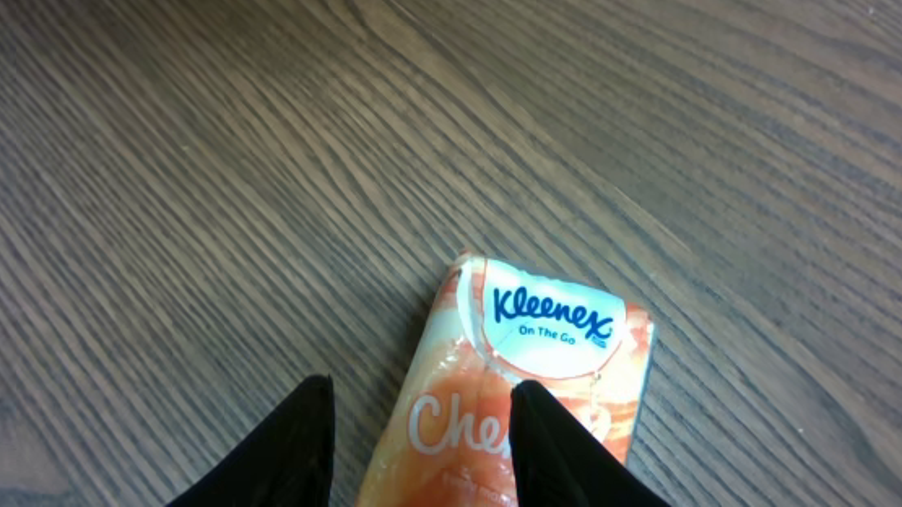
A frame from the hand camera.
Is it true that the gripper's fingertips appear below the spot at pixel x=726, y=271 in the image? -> Yes.
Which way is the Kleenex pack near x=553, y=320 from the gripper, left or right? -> Right.
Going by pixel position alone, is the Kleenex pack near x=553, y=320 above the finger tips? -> Yes.
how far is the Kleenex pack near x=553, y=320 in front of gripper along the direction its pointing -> 0.030 m.
